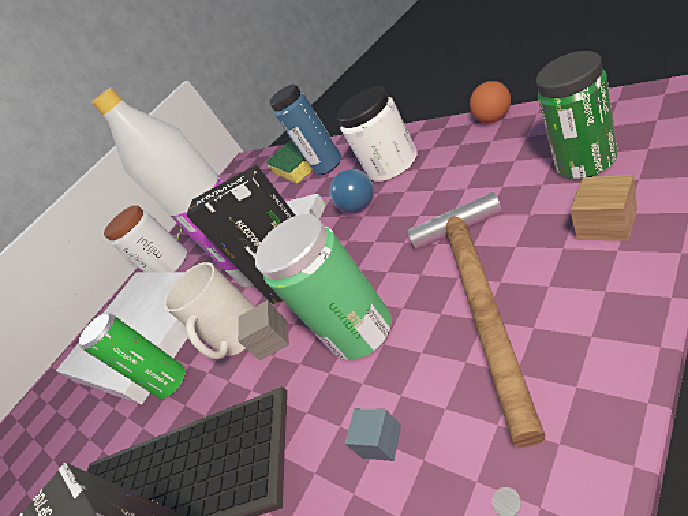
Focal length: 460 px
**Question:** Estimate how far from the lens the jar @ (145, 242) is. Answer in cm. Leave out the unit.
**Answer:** 83.1

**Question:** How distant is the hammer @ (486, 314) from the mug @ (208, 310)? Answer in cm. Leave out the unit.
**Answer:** 33.4

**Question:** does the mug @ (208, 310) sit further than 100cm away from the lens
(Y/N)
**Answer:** N.

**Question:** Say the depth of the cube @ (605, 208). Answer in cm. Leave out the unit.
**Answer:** 41.3

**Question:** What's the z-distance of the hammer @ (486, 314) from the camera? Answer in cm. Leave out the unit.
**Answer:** 42.1

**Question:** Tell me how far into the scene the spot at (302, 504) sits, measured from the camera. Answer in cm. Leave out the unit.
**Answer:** 41.1

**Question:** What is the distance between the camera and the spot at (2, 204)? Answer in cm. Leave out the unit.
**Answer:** 228.3

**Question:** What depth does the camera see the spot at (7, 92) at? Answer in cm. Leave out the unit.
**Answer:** 222.0

